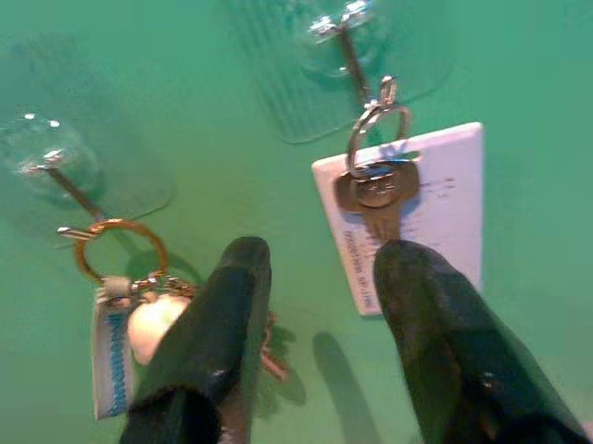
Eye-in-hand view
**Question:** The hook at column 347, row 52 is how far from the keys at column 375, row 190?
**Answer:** around 4.3 centimeters

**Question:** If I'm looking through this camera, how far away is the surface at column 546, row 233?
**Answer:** around 14.0 centimeters

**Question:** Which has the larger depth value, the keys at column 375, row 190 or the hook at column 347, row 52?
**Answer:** the keys

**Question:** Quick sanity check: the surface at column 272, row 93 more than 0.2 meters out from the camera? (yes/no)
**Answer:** no

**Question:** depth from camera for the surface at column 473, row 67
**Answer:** around 10.3 centimeters

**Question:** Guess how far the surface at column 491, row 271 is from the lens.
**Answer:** around 15.0 centimeters

